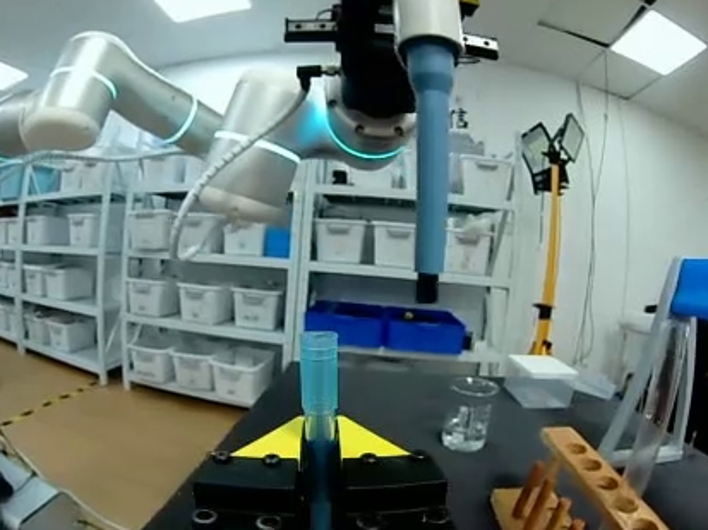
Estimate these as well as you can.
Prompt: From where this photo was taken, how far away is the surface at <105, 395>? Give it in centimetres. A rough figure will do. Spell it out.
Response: one hundred eighty-three centimetres

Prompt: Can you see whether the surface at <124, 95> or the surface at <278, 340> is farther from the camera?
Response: the surface at <278, 340>

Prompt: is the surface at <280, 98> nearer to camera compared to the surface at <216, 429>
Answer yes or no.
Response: yes

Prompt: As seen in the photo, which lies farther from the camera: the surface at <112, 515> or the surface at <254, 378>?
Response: the surface at <254, 378>

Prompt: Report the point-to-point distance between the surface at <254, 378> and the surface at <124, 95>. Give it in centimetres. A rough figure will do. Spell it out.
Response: one hundred seventy-seven centimetres

